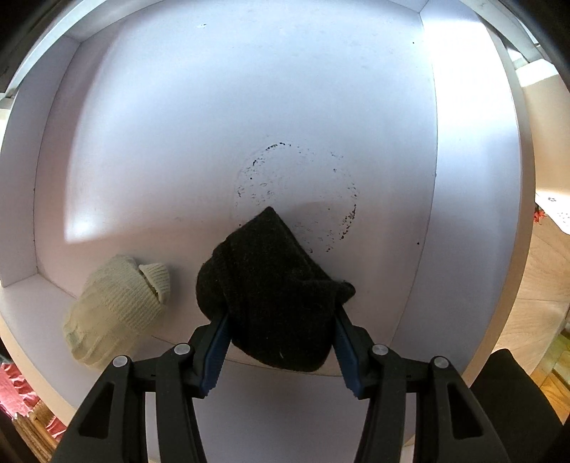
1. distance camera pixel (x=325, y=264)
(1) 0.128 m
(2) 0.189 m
1
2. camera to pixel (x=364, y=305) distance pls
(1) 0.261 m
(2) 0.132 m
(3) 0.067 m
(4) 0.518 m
2
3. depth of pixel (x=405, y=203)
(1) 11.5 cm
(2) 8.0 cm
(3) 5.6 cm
1
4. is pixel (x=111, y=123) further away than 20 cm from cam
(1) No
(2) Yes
1
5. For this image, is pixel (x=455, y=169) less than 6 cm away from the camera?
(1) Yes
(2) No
2
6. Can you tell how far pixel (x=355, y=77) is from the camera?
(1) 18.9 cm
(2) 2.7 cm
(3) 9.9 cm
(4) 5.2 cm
3
